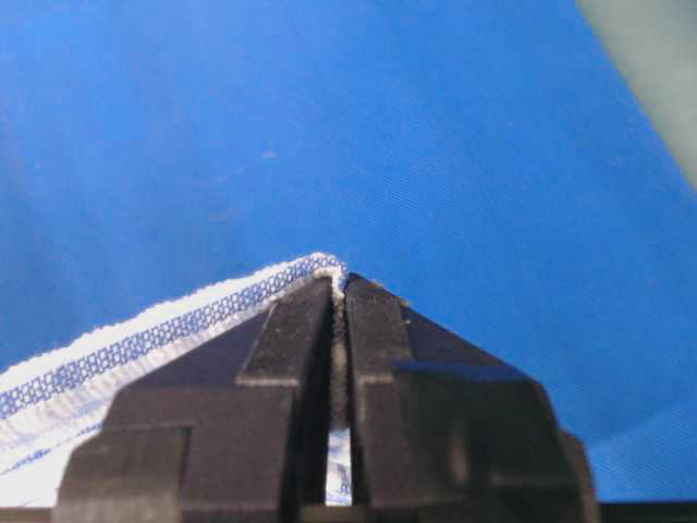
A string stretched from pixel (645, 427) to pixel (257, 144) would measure 19.0 cm.
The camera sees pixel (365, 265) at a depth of 28.3 cm.
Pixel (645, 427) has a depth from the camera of 26.3 cm.
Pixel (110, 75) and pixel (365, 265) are 14.2 cm apart.
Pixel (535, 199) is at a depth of 29.8 cm.
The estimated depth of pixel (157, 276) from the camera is 27.6 cm.
